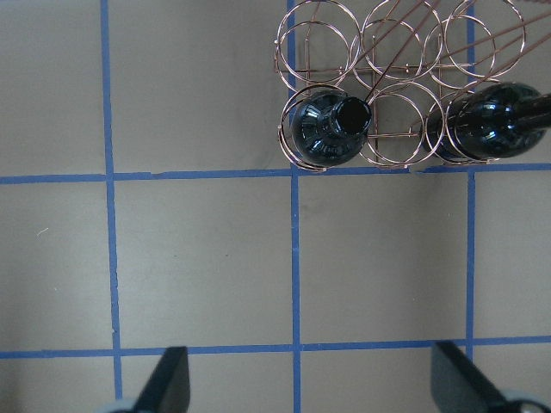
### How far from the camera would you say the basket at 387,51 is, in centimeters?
52.2 centimeters.

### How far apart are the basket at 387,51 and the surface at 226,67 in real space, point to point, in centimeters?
21.2 centimeters.

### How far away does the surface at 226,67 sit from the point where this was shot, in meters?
0.520 meters.

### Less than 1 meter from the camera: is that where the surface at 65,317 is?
Yep.

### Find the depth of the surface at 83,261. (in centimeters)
53.1 centimeters.

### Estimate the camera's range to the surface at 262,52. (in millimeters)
520 millimeters.

